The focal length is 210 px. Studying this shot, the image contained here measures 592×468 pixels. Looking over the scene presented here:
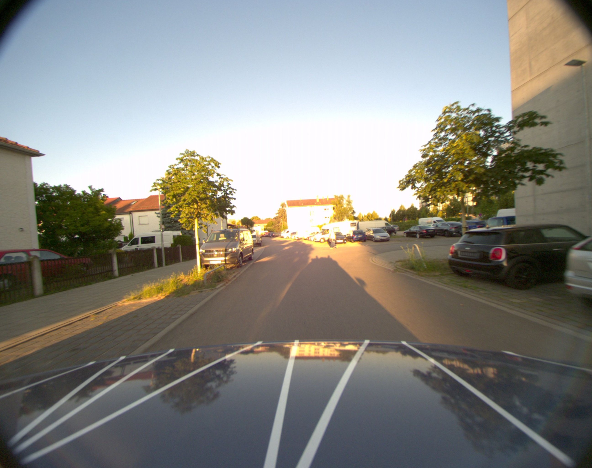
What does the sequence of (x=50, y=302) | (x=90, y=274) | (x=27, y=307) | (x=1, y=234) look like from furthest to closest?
1. (x=1, y=234)
2. (x=90, y=274)
3. (x=50, y=302)
4. (x=27, y=307)

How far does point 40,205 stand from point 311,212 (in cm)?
6304

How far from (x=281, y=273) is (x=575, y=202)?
39.7 ft

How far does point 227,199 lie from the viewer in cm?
827

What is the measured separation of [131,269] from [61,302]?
4026 millimetres

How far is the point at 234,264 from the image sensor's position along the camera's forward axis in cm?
949

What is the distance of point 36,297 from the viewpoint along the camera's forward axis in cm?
601

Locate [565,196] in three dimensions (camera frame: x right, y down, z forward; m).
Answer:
(11.02, -1.64, 8.54)

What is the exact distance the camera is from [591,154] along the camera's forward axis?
7.73m

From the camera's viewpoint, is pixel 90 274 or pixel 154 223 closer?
pixel 90 274

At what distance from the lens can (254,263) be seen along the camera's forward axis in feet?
40.3

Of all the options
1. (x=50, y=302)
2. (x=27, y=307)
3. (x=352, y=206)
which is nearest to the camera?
(x=27, y=307)

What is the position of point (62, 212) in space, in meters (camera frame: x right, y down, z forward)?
(-12.44, -1.24, 10.99)

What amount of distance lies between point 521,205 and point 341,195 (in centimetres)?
5253

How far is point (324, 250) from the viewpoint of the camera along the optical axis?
62.0ft

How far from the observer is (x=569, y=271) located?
11.1ft

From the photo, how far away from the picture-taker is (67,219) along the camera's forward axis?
10714 millimetres

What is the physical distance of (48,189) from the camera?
38.5ft

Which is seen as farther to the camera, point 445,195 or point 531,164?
point 445,195

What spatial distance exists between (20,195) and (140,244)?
12.7 metres

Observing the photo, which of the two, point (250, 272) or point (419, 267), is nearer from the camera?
point (419, 267)

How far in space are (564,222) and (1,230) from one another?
76.1ft

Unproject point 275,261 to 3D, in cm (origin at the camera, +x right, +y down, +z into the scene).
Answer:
(-133, 157, 1268)
